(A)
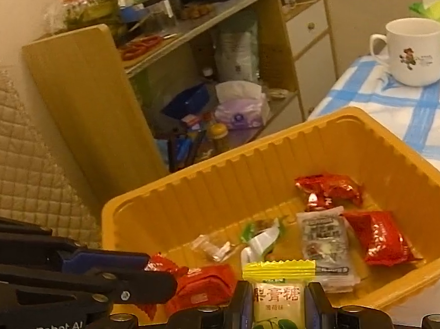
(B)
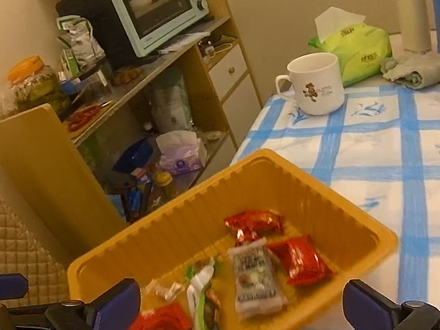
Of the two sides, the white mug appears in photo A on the right.
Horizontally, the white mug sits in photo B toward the right.
